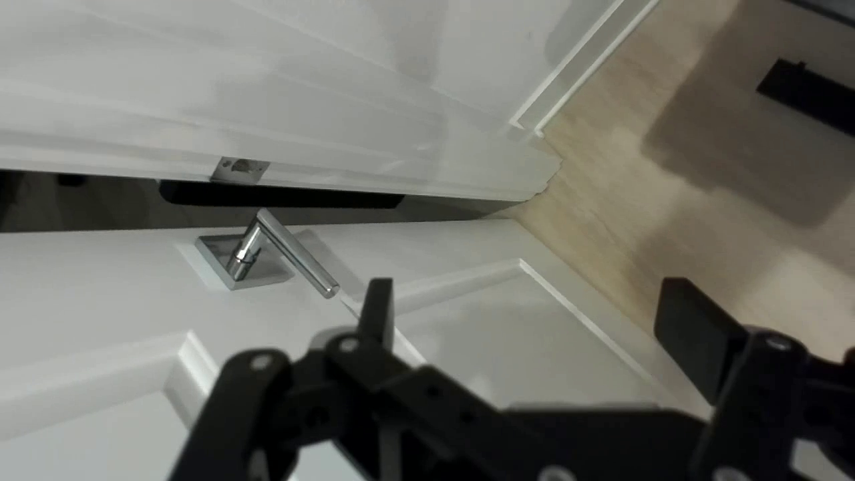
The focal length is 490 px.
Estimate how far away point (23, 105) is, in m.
0.33
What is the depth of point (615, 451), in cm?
8.5
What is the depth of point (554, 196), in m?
1.26
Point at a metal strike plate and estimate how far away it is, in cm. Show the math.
Position in the image: (238, 171)
Endpoints: (215, 168), (263, 174)
Apparent span = sqrt((263 - 215)^2 + (174 - 168)^2) = 48 px
Actual span ≈ 5.0 cm
Depth = focal length * actual span / apparent span = 490 * 5.0 / 48 = 51.0 cm
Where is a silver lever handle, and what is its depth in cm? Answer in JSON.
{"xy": [265, 228], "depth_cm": 44.6}
